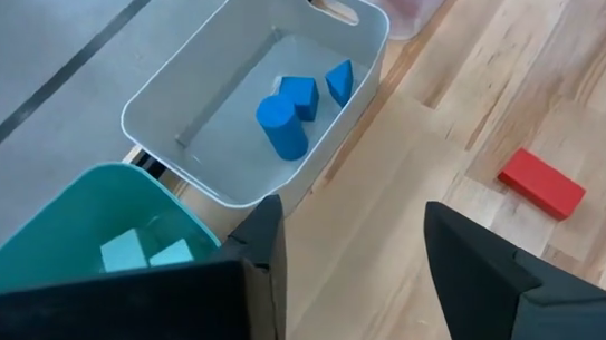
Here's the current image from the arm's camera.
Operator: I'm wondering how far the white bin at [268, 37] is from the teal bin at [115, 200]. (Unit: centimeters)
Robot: approximately 20.4cm
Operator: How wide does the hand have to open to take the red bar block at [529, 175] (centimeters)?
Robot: approximately 3.2cm
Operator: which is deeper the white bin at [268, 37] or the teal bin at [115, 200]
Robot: the white bin
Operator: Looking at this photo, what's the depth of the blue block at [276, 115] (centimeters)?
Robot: approximately 27.7cm
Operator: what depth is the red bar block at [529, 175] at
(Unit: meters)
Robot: approximately 0.292m
